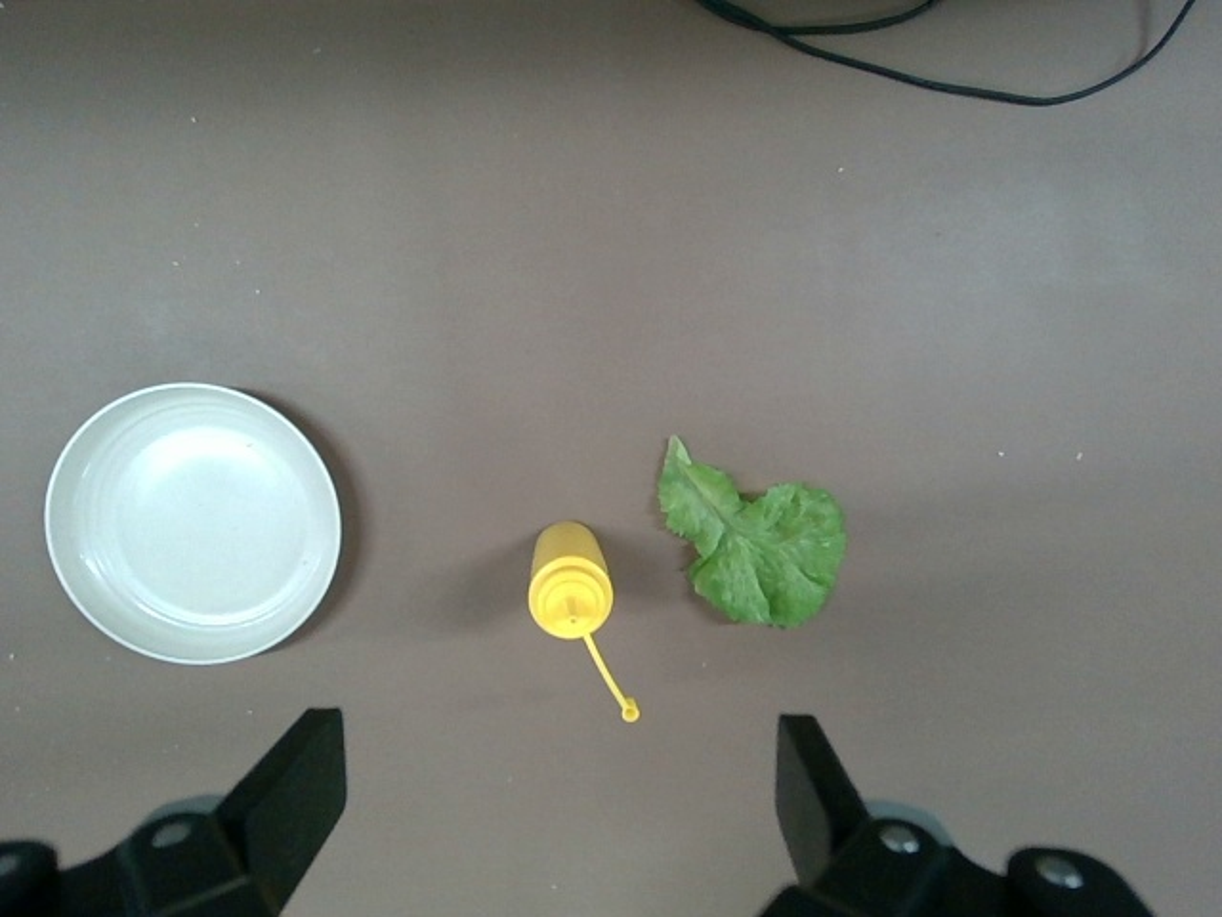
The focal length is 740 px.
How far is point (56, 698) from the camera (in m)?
0.538
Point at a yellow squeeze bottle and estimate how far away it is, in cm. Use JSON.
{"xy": [571, 581], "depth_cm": 40.6}
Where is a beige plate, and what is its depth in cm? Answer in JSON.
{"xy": [195, 524], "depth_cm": 52.8}
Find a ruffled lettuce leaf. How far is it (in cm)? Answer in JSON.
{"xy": [758, 543], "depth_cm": 55.1}
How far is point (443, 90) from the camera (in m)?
0.520
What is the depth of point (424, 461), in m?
0.542
